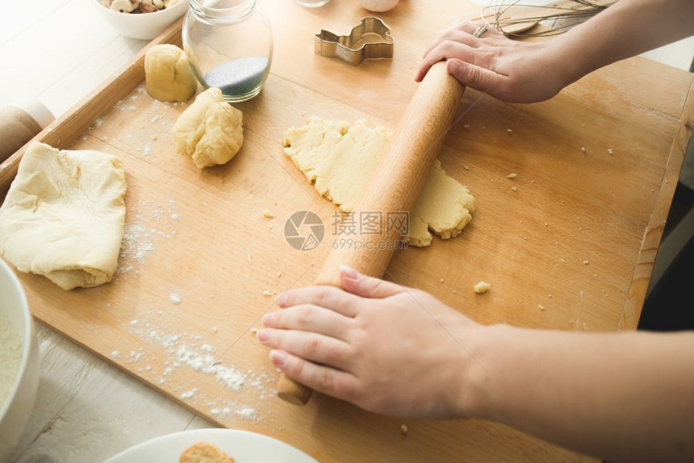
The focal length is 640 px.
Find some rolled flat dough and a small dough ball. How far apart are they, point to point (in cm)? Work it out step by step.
Rolled flat dough: at (356, 165), depth ~ 62.1 cm
Small dough ball: at (209, 130), depth ~ 61.0 cm
Difference in the image plane ~ 14.5 cm
Depth difference = 62.1 - 61.0 = 1.1 cm
Distance = sqrt(difference in the image plane**2 + depth difference**2) = sqrt(14.5**2 + 1.1**2) = 14.5 cm
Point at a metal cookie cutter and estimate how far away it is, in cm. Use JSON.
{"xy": [357, 42], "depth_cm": 73.7}
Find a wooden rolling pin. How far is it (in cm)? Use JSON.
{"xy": [393, 185], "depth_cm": 56.3}
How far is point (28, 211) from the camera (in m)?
0.572
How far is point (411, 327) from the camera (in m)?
0.480
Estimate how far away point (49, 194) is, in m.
0.585
